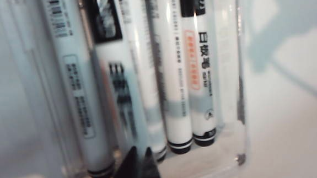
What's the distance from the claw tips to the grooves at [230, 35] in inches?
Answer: That's about 3.8 inches.
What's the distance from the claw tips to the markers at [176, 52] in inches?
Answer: That's about 2.2 inches.
